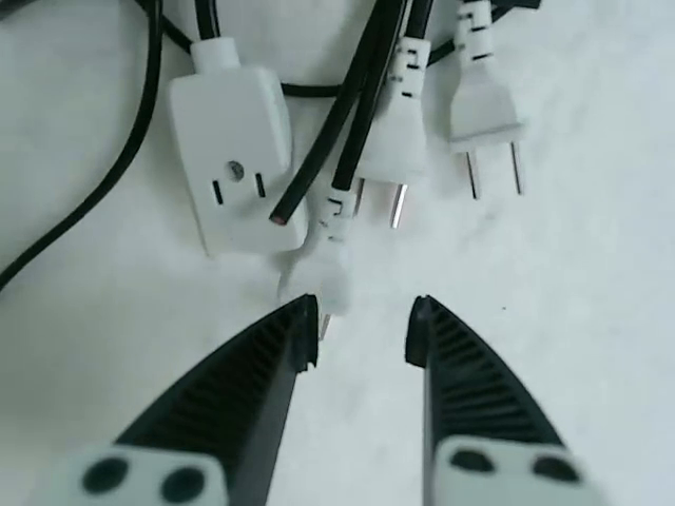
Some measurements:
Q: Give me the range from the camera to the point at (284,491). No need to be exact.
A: About 18 centimetres
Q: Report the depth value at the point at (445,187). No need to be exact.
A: About 15 centimetres
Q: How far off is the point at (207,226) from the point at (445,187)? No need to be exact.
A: About 8 centimetres
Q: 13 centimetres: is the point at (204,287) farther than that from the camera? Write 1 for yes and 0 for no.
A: 1
